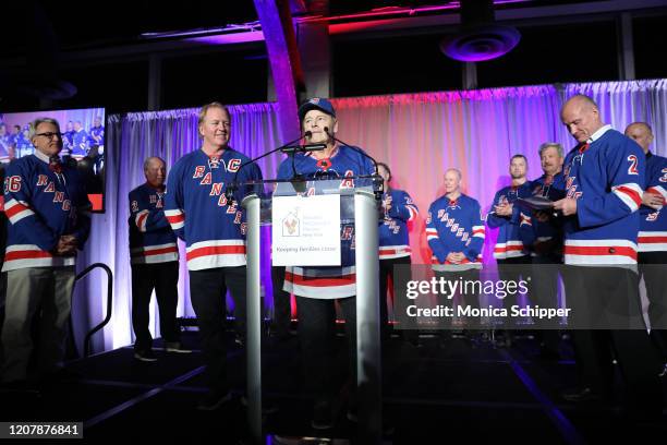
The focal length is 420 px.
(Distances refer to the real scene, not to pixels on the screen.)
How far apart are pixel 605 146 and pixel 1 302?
5.15m

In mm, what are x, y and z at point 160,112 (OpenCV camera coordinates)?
(-2745, -1741, 6617)

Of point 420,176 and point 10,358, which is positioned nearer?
point 10,358

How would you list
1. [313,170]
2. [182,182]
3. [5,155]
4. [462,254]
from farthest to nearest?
[5,155], [462,254], [182,182], [313,170]

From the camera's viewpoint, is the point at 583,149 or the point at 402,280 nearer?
the point at 583,149

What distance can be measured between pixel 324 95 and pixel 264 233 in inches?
176

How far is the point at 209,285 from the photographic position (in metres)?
2.62

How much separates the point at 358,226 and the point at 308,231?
0.21m

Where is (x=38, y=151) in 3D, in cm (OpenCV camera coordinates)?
(-226, -55, 319)

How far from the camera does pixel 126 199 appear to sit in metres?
6.62

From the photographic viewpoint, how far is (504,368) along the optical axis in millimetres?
3502

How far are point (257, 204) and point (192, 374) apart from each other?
7.21ft

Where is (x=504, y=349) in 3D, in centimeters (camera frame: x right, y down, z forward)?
(177, 131, 431)

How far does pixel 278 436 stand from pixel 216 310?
36.8 inches

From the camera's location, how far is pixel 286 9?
16.4 feet

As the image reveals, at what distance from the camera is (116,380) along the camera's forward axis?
3250mm

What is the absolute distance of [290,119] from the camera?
5496mm

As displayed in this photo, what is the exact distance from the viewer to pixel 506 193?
15.3 ft

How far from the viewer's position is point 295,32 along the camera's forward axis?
6406 mm

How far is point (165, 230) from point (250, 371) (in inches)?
112

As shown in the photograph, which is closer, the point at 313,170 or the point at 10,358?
the point at 313,170

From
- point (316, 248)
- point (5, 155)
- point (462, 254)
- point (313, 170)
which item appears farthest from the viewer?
point (5, 155)

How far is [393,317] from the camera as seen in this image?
5.57 meters
